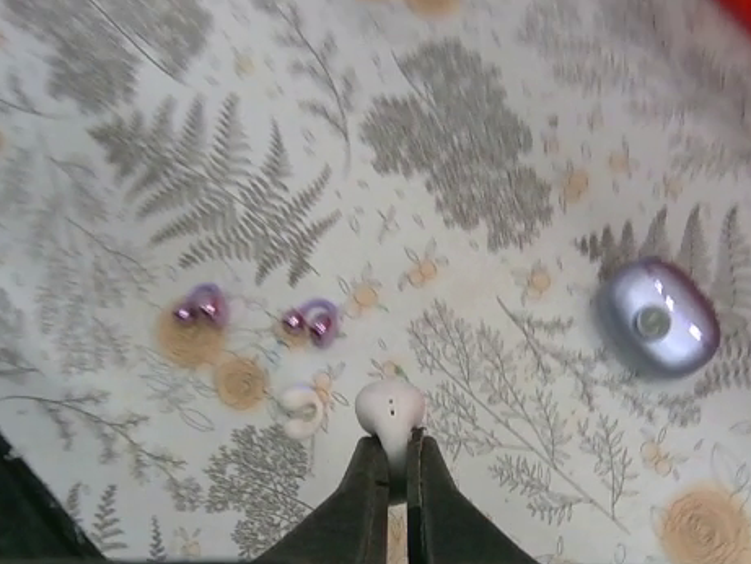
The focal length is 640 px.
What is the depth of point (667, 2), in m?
0.361
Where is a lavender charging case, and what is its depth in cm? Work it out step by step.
Location: (655, 315)
Edges: (622, 269), (695, 370)
Apparent size = sqrt((695 - 622)**2 + (370 - 269)**2) = 125 px
Actual size ~ 6.1 cm
Distance from the camera = focal length * actual size / apparent size = 640 * 6.1 / 125 = 31.2 cm
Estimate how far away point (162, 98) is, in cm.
37.1
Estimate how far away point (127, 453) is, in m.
0.344
